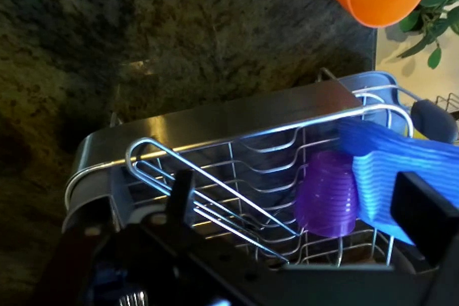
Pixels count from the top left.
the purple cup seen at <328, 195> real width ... 7 centimeters.
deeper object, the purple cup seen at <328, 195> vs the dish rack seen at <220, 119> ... The purple cup.
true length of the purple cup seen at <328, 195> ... 10 centimeters.
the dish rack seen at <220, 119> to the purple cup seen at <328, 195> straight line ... 16 centimeters.
